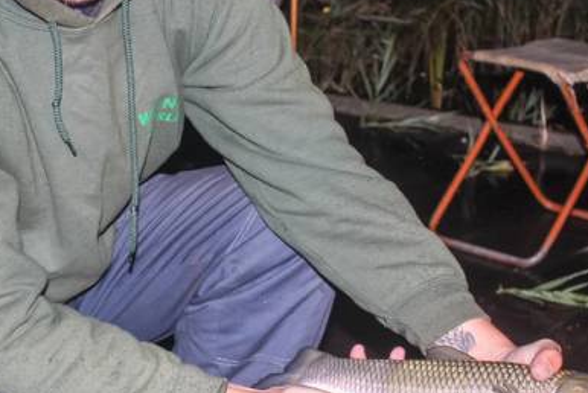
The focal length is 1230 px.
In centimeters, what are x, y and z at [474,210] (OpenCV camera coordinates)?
(68, 6, 471)

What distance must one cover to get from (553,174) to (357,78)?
187 centimetres

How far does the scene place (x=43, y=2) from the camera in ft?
6.42

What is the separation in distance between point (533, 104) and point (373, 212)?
382 centimetres

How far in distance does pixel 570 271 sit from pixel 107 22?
92.3 inches

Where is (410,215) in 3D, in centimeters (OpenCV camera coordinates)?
(22, 4, 236)

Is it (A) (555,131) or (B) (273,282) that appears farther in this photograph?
(A) (555,131)

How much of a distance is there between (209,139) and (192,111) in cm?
7

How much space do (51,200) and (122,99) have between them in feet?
0.74

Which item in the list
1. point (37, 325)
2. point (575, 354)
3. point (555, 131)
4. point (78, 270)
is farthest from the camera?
point (555, 131)

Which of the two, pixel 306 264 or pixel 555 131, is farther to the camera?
pixel 555 131

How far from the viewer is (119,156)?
2.17 metres

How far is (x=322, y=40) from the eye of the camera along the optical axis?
6.67 metres

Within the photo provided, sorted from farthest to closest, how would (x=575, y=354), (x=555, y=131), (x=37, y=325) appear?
(x=555, y=131) > (x=575, y=354) > (x=37, y=325)

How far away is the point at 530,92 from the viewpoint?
19.8 ft

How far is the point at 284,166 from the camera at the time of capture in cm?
235

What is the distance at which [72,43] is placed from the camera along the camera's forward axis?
2.06 metres

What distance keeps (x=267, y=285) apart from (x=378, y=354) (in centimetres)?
108

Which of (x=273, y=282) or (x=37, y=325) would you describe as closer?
(x=37, y=325)

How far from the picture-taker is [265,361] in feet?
7.69

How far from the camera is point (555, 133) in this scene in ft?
18.3

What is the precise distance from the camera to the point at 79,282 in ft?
7.29

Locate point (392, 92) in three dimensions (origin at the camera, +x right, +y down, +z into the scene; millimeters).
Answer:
(526, -561, 6664)
